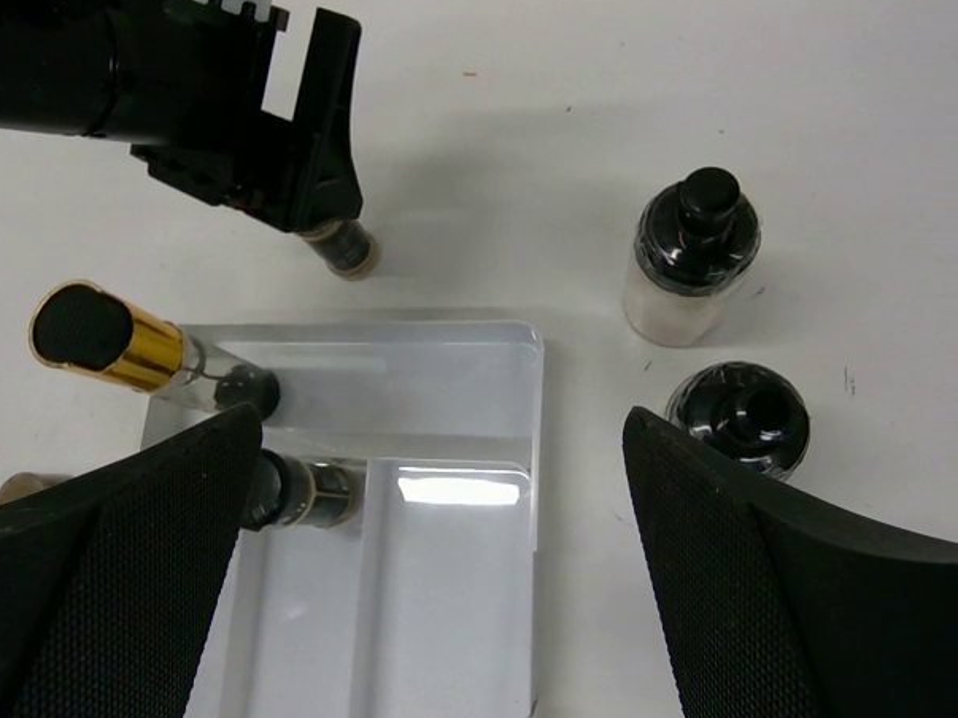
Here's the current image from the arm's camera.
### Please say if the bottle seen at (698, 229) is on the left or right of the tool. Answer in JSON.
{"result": "right"}

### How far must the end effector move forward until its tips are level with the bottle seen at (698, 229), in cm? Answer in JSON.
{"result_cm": 14.5}

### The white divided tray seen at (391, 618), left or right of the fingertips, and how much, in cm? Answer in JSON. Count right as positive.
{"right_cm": -3.9}

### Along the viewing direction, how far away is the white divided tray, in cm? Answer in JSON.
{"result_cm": 38.5}

